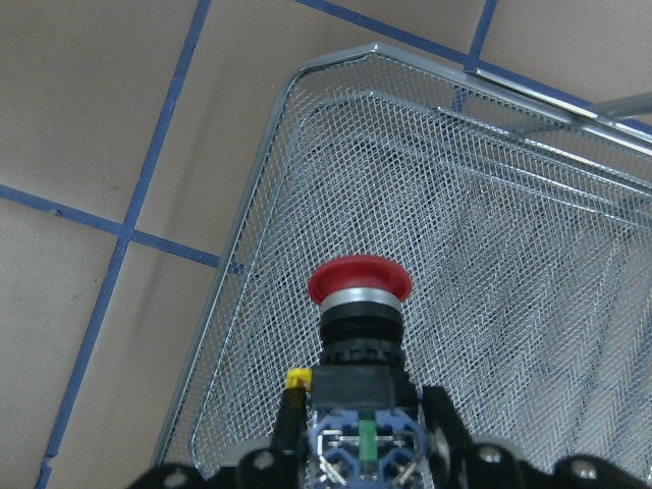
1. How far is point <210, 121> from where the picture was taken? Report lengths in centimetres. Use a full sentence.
Point <210, 121> sits 40.3 centimeters from the camera.
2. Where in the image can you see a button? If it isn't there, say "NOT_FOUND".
<359, 307>
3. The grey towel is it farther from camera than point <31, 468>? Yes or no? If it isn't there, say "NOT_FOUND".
NOT_FOUND
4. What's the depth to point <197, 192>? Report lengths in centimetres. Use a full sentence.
Relative to the camera, point <197, 192> sits at a depth of 40.2 centimeters.
